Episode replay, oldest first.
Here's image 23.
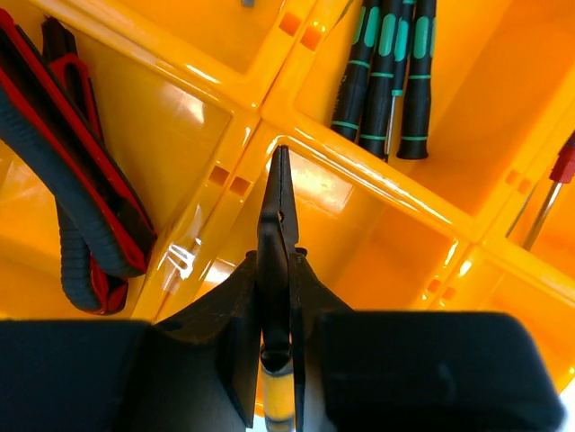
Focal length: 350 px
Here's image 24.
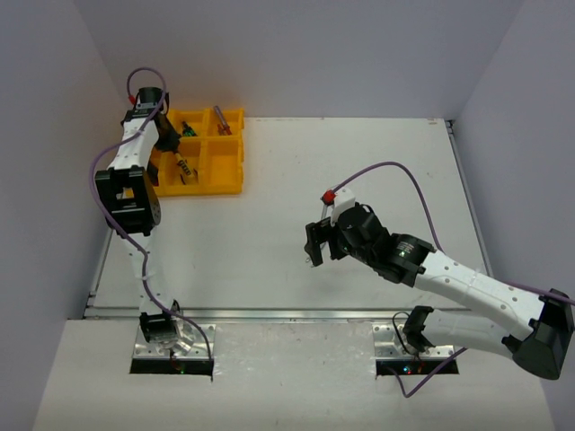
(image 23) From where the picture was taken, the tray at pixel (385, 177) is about 6.0 inches away.
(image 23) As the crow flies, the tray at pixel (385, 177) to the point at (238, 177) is 2.5 inches.
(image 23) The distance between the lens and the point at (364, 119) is 8.1 inches.
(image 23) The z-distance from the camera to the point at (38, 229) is 8.0 inches.
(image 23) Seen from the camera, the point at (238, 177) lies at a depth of 5.7 inches.
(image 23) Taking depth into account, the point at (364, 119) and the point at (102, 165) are 5.6 inches apart.
